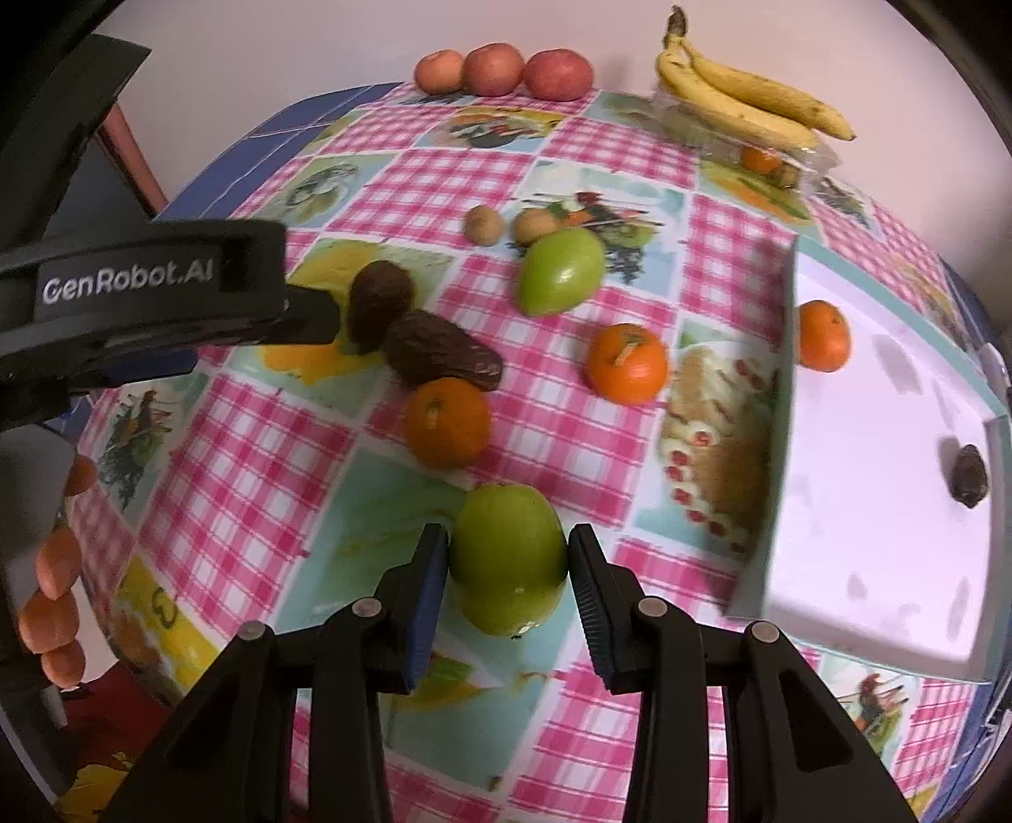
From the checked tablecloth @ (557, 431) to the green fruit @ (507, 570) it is 81 mm.
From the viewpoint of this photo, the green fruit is 98 mm away.
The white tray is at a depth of 140 mm.
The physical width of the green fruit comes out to 33 mm.
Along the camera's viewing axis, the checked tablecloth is 167 mm out.
